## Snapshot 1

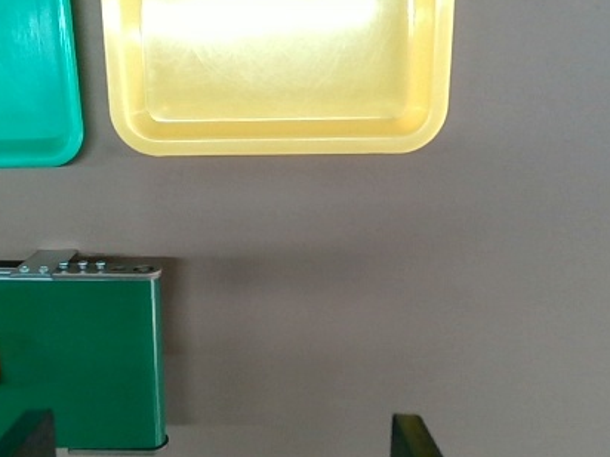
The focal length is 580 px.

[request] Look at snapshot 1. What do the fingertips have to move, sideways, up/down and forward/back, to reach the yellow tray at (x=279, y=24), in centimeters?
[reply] Right by 2.4 cm, then up by 18.1 cm, then forward by 31.6 cm.
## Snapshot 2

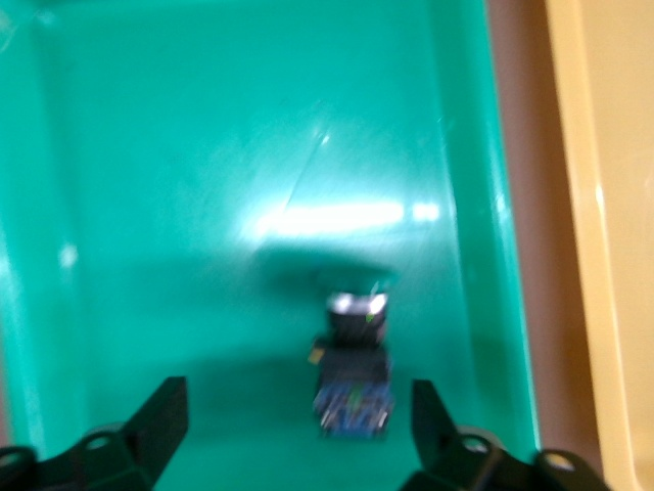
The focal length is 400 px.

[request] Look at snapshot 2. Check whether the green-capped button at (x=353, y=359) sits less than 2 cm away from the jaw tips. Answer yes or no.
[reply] No.
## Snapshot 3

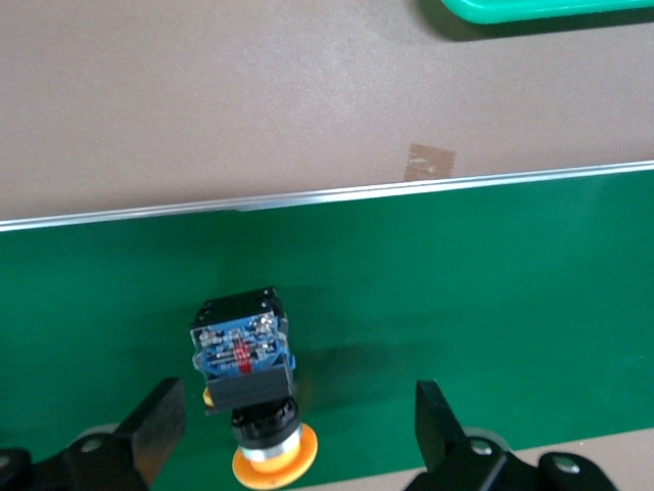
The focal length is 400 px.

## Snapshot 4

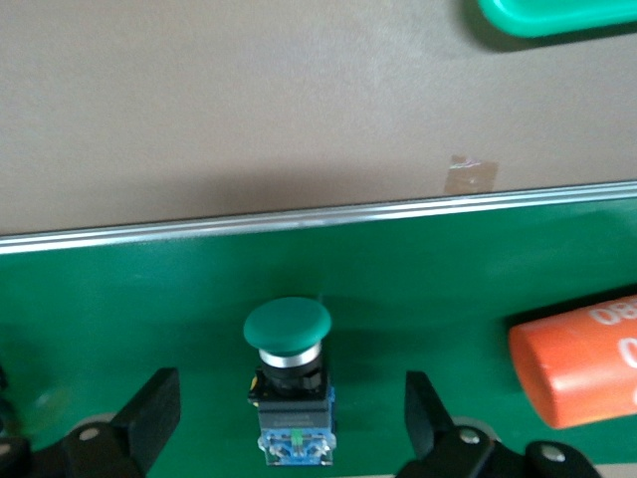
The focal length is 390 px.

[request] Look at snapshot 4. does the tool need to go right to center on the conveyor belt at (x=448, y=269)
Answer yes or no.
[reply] Yes.
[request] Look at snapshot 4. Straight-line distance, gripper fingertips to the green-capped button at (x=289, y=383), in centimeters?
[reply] 1.2 cm.
